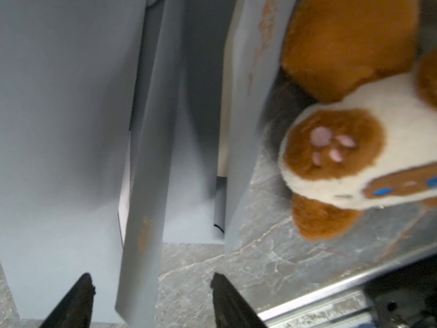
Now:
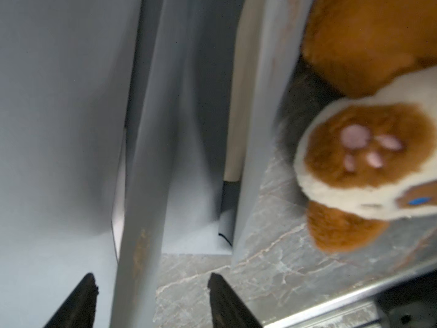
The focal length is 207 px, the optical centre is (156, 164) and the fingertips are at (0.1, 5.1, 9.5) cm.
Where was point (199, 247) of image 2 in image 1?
[196, 237]
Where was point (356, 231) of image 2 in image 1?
[334, 220]
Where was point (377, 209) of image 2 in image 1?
[349, 199]
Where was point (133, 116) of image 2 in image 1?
[137, 120]
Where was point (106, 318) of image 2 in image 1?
[112, 304]
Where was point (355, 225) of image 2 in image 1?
[333, 215]
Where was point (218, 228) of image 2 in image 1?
[213, 219]
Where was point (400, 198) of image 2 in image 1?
[365, 189]
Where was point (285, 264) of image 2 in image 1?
[276, 253]
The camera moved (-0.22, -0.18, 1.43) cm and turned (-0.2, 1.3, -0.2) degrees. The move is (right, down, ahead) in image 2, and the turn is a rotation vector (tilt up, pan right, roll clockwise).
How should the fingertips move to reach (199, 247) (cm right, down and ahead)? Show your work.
Match in image 1: (196, 237)
Lens distortion: small
Without the rotation = (196, 237) rotated by (0.2, -1.3, 0.2) degrees = (191, 236)
Disparity in y = 236 - 247 = -11 px
Pixels from centre = 236 - 164 = 72 px
Depth = (focal length * move down - pixels from centre * move ahead) / disparity = (207 * (-0.18) - 72 * 1.43) / (-11) = (-37.26 - 102.96) / (-11) = -140.22 / (-11) = 12.7 cm
Right of the camera ~ 2.6 cm
Down from the camera ~ 4.7 cm
Offset = (right, down, depth) - fingertips = (2.6, 4.7, 12.7) - (0.1, 5.1, 9.5) = (2.5, -0.4, 3.2) cm
Between the fingers? no
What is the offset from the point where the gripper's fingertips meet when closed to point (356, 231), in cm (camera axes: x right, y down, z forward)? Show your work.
Match in image 1: (334, 220)
Lens distortion: small
Without the rotation = (334, 220) rotated by (0.2, -1.3, 0.2) degrees = (326, 219)
Disparity in x = 326 - 356 = -30 px
Pixels from centre = 326 - 156 = 170 px
Depth = (focal length * move right - pixels from centre * move ahead) / disparity = (207 * (-0.22) - 170 * 1.43) / (-30) = (-45.54 - 243.1) / (-30) = -288.64 / (-30) = 9.6 cm
Right of the camera ~ 9.3 cm
Down from the camera ~ 2.9 cm
Offset = (right, down, depth) - fingertips = (9.3, 2.9, 9.6) - (0.1, 5.1, 9.5) = (9.2, -2.2, 0.1) cm
Between the fingers? no
